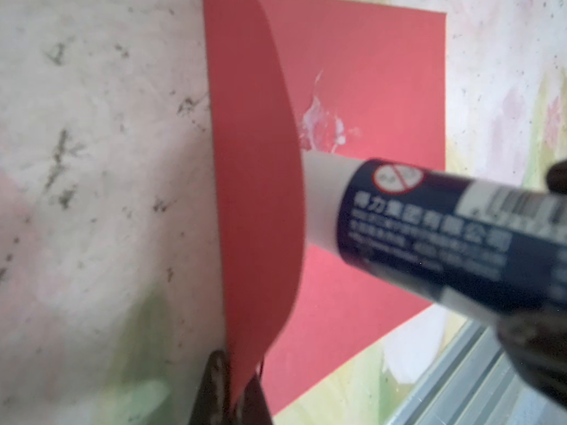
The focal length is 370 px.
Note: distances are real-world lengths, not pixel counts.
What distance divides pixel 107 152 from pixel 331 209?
50 mm

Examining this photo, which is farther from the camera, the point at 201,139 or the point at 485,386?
the point at 485,386

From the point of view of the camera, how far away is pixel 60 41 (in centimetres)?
6.0

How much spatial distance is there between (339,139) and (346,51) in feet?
0.08

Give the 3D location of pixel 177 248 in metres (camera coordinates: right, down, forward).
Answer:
(-0.025, 0.008, 0.086)

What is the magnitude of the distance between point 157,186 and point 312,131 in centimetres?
4.9

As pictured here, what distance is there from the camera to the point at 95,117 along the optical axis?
6.7cm

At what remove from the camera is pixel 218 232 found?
0.09 metres

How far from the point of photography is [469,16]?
15.9cm

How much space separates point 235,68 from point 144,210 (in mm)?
35

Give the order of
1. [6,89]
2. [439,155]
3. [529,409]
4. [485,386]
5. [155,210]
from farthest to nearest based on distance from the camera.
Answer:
1. [529,409]
2. [485,386]
3. [439,155]
4. [155,210]
5. [6,89]

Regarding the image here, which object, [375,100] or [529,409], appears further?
[529,409]

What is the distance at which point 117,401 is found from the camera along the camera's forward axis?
0.08 metres

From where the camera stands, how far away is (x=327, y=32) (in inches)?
4.13

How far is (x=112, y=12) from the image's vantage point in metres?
0.07

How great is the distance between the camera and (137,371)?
0.09 meters

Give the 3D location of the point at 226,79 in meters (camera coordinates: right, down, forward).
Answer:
(-0.013, -0.028, 0.078)

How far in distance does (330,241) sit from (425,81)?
8.6 centimetres

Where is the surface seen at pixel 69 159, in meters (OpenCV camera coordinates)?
(-0.041, -0.009, 0.065)

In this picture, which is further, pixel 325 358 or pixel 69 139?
pixel 325 358

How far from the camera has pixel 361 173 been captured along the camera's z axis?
0.09 m

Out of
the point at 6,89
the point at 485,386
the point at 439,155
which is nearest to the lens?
the point at 6,89
